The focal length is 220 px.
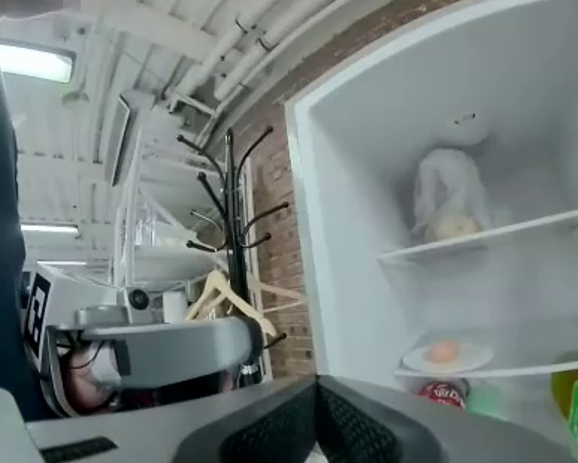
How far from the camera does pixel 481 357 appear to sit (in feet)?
0.801

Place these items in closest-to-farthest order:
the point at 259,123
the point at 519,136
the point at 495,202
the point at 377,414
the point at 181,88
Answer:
the point at 377,414 < the point at 519,136 < the point at 495,202 < the point at 259,123 < the point at 181,88

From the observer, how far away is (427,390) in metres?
0.294

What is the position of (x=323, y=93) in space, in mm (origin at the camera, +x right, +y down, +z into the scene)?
(45, -207, 316)

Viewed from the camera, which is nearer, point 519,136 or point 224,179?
point 519,136

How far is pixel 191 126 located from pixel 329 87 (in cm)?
200.2

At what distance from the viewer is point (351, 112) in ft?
1.098

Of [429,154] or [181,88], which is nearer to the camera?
[429,154]

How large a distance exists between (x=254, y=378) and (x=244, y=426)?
2.254ft

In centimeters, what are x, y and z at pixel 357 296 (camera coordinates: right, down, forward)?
(9.4, 8.9, 29.3)

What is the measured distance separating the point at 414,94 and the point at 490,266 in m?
0.438

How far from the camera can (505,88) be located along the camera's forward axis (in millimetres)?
233

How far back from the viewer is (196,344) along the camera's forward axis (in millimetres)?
94

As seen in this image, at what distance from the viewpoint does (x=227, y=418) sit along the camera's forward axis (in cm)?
5.8

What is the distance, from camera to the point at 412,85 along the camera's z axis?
0.276 m

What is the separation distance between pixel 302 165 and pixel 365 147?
16.4cm

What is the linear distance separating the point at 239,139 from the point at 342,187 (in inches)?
55.71

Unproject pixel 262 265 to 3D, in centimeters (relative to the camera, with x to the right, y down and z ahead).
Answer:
(-15.8, 19.1, 129.9)

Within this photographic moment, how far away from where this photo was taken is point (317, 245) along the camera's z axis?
0.280 meters

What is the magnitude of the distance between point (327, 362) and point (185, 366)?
206 millimetres

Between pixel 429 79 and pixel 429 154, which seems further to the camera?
pixel 429 154

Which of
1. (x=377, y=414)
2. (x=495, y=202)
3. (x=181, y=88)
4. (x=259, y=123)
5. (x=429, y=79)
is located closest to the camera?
(x=377, y=414)

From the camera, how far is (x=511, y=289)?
1.205 feet
